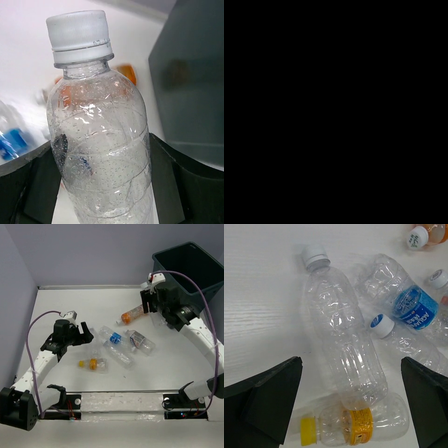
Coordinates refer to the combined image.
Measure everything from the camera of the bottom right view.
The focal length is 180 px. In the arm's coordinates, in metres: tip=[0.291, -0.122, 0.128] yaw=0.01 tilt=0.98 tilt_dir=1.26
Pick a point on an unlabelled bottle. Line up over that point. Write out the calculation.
Unlabelled bottle: pixel (343, 340)
Going straight down, the gripper lands at: (319, 351)
Error right in the picture ≈ 0.020 m
Error up in the picture ≈ 0.016 m
Picture right, in the arm's axes = (cos(yaw), sin(yaw)) = (cos(0.01), sin(0.01)) = (1.000, 0.010)
Picture up, in the arm's axes = (-sin(yaw), cos(yaw)) = (-0.010, 1.000)
Move = error right * picture right + error up * picture up = 0.020 * (1.000, 0.010) + 0.016 * (-0.010, 1.000) = (0.020, 0.016) m
New position = tip + move = (0.291, -0.122) + (0.020, 0.016) = (0.311, -0.106) m
Length of the move = sqrt(0.020^2 + 0.016^2) = 0.026 m
Lined up before the move (within 0.02 m)? 0.026 >= 0.02, so no
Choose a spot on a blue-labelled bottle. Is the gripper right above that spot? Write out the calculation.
Blue-labelled bottle: pixel (409, 301)
Going straight down, the gripper lands at: (319, 351)
Error right in the picture ≈ 0.116 m
Error up in the picture ≈ 0.071 m
Picture right, in the arm's axes = (cos(yaw), sin(yaw)) = (cos(0.01), sin(0.01)) = (1.000, 0.010)
Picture up, in the arm's axes = (-sin(yaw), cos(yaw)) = (-0.010, 1.000)
Move = error right * picture right + error up * picture up = 0.116 * (1.000, 0.010) + 0.071 * (-0.010, 1.000) = (0.115, 0.072) m
New position = tip + move = (0.291, -0.122) + (0.115, 0.072) = (0.406, -0.050) m
Length of the move = sqrt(0.115^2 + 0.072^2) = 0.136 m
Lined up (within 0.02 m)? 0.136 >= 0.02, so no
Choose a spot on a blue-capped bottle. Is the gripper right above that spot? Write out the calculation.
Blue-capped bottle: pixel (413, 350)
Going straight down, the gripper lands at: (319, 351)
Error right in the picture ≈ 0.135 m
Error up in the picture ≈ 0.000 m
Picture right, in the arm's axes = (cos(yaw), sin(yaw)) = (cos(0.01), sin(0.01)) = (1.000, 0.010)
Picture up, in the arm's axes = (-sin(yaw), cos(yaw)) = (-0.010, 1.000)
Move = error right * picture right + error up * picture up = 0.135 * (1.000, 0.010) + 0.000 * (-0.010, 1.000) = (0.135, 0.001) m
New position = tip + move = (0.291, -0.122) + (0.135, 0.001) = (0.426, -0.121) m
Length of the move = sqrt(0.135^2 + 0.001^2) = 0.135 m
Lined up (within 0.02 m)? 0.135 >= 0.02, so no
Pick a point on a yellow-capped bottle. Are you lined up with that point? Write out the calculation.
Yellow-capped bottle: pixel (353, 422)
Going straight down, the gripper lands at: (319, 351)
Error right in the picture ≈ 0.031 m
Error up in the picture ≈ -0.087 m
Picture right, in the arm's axes = (cos(yaw), sin(yaw)) = (cos(0.01), sin(0.01)) = (1.000, 0.010)
Picture up, in the arm's axes = (-sin(yaw), cos(yaw)) = (-0.010, 1.000)
Move = error right * picture right + error up * picture up = 0.031 * (1.000, 0.010) + (-0.087) * (-0.010, 1.000) = (0.032, -0.087) m
New position = tip + move = (0.291, -0.122) + (0.032, -0.087) = (0.323, -0.209) m
Length of the move = sqrt(0.032^2 + (-0.087)^2) = 0.093 m
Lined up (within 0.02 m)? 0.093 >= 0.02, so no
